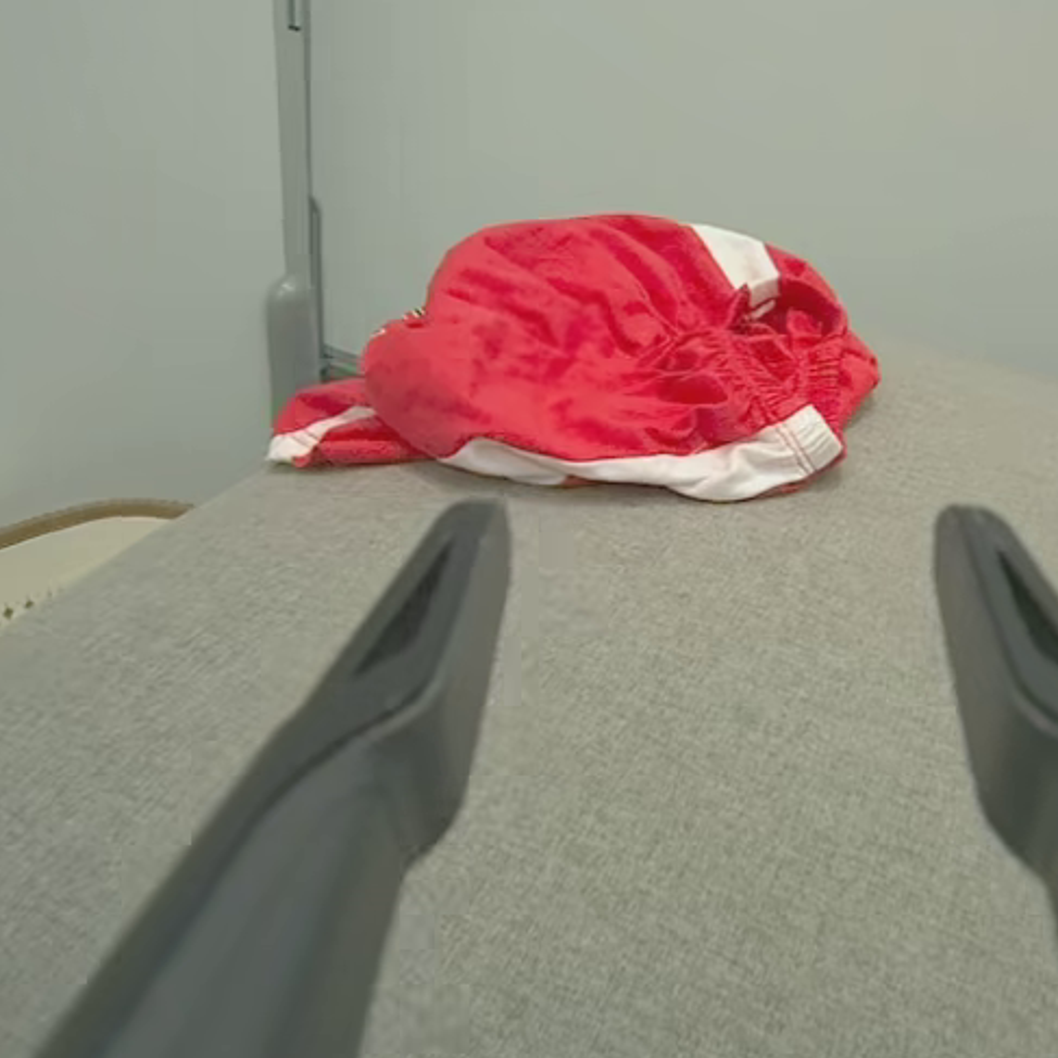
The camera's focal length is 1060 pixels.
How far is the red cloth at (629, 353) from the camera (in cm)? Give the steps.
True size: about 20.7 cm
Opposite edges: (378, 333), (876, 374)
Size in pixels = sqrt((876 - 378)^2 + (374 - 333)^2) = 500 px
Distance from the camera = focal length * true size / size in pixels = 1060 * 20.7 / 500 = 43.9 cm
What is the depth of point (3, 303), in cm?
62.8
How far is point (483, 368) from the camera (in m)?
0.390
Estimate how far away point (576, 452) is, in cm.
36.9
